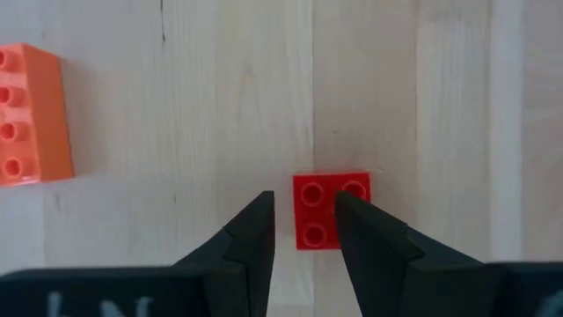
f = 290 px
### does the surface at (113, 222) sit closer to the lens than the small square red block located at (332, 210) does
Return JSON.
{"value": false}

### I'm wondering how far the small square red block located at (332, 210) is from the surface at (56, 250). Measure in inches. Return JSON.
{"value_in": 5.7}

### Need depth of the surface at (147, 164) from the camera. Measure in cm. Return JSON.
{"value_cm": 14.3}

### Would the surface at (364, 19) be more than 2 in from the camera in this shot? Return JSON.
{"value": true}

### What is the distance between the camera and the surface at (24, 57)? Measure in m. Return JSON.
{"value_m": 0.129}

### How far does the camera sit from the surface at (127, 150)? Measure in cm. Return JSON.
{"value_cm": 14.4}

